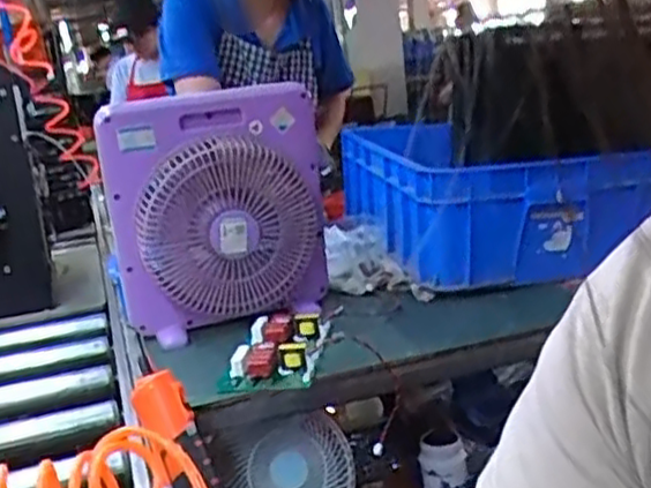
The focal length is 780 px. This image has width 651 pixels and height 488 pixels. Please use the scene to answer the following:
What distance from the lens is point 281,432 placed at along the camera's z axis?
39.99 inches

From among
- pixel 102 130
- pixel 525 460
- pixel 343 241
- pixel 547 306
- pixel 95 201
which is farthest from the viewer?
pixel 95 201

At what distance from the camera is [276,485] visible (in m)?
1.02

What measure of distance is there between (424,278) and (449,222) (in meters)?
0.11

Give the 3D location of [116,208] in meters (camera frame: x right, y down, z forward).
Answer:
(-0.286, -0.049, 1.067)

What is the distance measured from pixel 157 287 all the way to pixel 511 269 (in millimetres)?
534

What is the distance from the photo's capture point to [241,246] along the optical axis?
109.6cm

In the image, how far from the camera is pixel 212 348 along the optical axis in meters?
1.10

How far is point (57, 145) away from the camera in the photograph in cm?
182.6

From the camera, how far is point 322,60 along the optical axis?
5.772 feet

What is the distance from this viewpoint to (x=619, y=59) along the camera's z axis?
3.892 ft

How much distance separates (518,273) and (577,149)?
8.22 inches

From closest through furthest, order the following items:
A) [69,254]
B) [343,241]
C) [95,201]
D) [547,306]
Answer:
[547,306], [343,241], [69,254], [95,201]

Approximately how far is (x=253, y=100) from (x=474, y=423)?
0.84 meters

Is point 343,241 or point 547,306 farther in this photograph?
point 343,241

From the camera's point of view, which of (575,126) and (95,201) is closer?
(575,126)

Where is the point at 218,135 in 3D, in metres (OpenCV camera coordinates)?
(-0.149, -0.152, 1.092)

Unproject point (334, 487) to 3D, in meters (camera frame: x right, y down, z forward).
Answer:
(0.012, 0.337, 1.070)

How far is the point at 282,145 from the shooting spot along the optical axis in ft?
3.76

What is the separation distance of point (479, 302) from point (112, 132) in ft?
1.91

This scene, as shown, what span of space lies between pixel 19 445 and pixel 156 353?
8.20 inches

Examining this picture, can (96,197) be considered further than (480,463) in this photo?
Yes

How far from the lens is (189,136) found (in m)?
1.07
